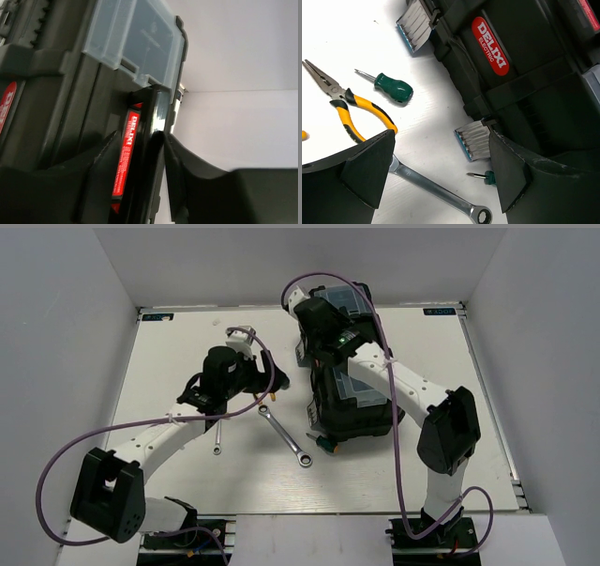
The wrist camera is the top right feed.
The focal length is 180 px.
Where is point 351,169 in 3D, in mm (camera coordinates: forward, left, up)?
(84, 45, -26)

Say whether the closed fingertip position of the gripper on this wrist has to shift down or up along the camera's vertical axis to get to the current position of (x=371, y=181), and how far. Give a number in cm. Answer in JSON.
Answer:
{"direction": "down", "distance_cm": 2.3}

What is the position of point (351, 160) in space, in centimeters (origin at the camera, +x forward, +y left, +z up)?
(8.5, 4.5, -2.2)

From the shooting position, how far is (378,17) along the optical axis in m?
0.326

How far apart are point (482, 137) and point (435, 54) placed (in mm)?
178

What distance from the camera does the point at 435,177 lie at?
306 mm

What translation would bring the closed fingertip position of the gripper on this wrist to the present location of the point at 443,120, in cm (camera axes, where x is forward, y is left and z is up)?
(18.4, 0.2, 0.5)

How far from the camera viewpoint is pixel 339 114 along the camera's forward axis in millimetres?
260

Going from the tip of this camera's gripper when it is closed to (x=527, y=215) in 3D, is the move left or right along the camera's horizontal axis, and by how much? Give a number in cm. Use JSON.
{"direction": "right", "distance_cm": 4.0}

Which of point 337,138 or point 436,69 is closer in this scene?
point 337,138

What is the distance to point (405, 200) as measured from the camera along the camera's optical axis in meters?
0.280

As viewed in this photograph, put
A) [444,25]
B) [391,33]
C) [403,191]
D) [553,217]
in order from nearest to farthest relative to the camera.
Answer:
[553,217] < [444,25] < [403,191] < [391,33]

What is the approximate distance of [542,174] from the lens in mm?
64

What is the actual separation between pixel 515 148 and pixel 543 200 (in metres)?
0.039

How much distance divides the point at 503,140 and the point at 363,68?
0.871 ft

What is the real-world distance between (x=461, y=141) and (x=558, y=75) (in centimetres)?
19.0

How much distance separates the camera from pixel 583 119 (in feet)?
0.601

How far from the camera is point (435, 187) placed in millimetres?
298

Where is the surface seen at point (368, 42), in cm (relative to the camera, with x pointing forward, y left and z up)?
(30.9, 13.5, 12.1)

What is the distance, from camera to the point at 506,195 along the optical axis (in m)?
0.102

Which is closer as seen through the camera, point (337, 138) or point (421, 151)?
point (337, 138)

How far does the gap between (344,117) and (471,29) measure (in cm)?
21.2

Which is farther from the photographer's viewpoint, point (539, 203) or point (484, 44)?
point (484, 44)

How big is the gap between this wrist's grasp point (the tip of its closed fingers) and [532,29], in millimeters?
140

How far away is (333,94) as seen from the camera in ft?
0.857

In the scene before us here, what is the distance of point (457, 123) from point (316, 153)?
0.223m

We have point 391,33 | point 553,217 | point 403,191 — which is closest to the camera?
point 553,217
